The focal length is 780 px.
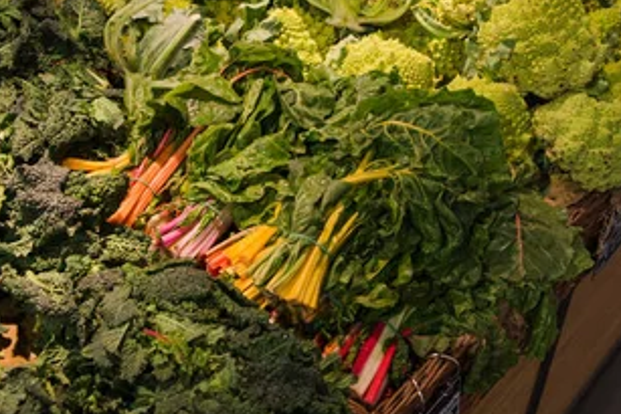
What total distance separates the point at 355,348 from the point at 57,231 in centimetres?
71

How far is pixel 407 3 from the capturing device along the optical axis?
7.60 ft

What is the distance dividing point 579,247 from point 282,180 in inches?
28.3

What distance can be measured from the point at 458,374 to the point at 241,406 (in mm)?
534

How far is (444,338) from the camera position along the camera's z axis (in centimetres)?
167

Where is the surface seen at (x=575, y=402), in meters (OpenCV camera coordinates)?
(1.04, 0.77, 3.18)

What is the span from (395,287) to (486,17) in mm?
1046

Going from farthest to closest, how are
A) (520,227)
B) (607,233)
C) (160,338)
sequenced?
(607,233)
(520,227)
(160,338)

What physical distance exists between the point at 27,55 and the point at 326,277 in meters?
1.06

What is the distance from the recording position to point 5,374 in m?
1.49

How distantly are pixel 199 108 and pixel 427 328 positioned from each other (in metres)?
0.78

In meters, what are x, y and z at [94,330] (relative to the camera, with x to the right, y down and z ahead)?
(-0.44, 0.25, 1.57)

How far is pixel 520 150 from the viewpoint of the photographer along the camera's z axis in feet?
6.75

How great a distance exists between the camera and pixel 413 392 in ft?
5.14

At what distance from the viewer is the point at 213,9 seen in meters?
2.39

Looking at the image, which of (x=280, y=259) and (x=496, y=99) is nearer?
(x=280, y=259)

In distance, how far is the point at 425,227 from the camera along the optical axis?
1619 millimetres

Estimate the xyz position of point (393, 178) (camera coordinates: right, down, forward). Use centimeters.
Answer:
(17, -6, 163)

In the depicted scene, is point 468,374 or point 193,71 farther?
point 193,71

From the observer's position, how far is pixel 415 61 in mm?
2127

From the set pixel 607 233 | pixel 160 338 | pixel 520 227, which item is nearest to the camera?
pixel 160 338

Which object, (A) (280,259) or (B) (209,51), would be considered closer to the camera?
(A) (280,259)

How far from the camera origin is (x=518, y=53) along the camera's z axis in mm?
2193
